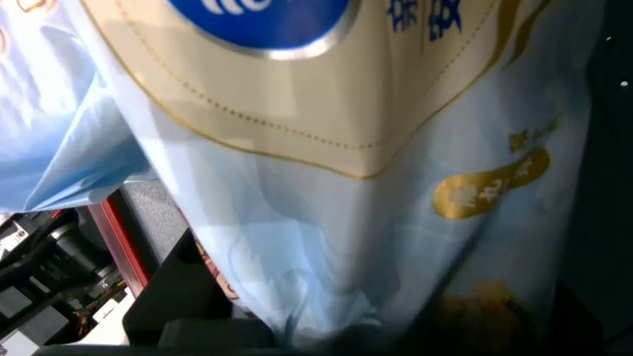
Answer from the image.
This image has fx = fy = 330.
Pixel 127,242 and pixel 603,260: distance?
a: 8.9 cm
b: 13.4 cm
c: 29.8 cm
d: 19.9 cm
c
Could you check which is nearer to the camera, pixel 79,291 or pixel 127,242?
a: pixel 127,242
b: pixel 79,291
a
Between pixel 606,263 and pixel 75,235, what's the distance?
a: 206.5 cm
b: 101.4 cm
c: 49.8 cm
b
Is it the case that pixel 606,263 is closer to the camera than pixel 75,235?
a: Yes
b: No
a
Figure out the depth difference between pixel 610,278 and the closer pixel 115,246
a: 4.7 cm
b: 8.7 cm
a
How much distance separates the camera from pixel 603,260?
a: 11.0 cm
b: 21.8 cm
b
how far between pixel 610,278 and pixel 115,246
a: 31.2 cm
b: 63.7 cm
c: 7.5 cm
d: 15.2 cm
a
